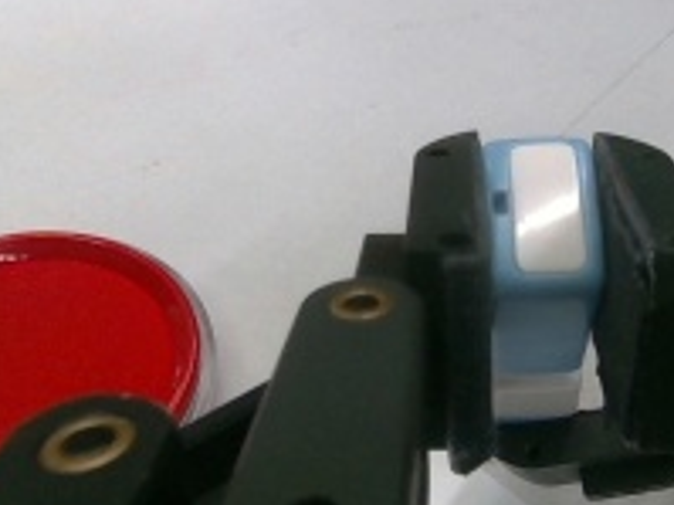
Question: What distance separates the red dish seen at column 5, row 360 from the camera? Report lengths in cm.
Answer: approx. 18 cm

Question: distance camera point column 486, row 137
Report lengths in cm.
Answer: approx. 28 cm

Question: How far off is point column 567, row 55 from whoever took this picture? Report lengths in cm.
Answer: approx. 32 cm

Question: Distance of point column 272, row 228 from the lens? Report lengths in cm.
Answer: approx. 24 cm

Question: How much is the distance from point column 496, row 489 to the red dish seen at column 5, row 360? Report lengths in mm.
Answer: approx. 121 mm

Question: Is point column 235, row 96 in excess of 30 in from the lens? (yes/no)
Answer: no

